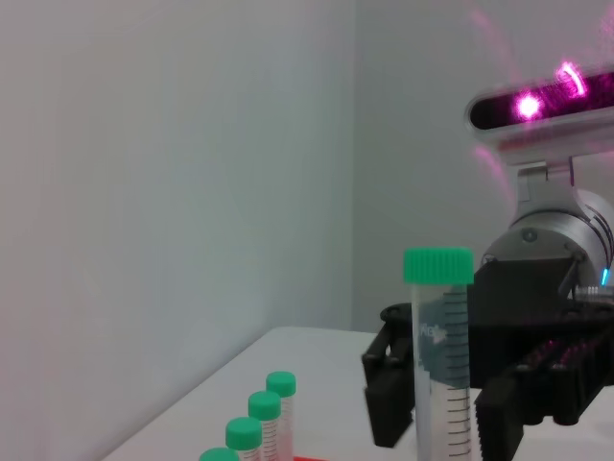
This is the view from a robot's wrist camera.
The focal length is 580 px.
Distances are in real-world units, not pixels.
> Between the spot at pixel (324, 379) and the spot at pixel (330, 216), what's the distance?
About 0.429m.
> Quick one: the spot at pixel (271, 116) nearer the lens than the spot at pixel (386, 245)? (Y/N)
Y.
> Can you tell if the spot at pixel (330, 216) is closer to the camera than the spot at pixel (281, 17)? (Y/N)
N.
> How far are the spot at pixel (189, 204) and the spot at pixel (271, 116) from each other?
About 0.232m.
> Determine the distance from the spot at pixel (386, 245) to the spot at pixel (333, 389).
About 0.565m.
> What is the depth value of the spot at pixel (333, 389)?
About 0.638m.
